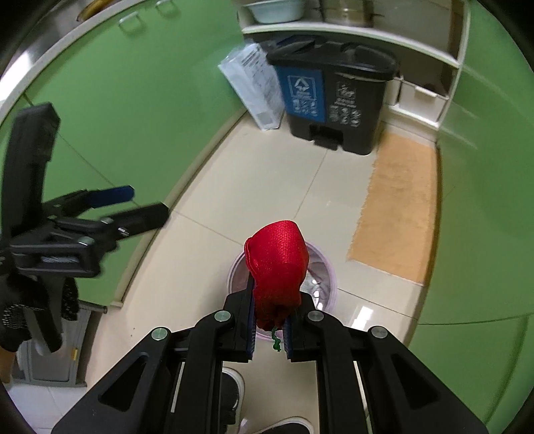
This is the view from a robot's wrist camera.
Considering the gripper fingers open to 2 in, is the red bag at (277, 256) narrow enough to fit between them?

yes

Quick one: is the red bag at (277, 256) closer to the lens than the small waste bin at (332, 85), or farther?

closer

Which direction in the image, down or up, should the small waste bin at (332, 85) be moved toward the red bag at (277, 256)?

down

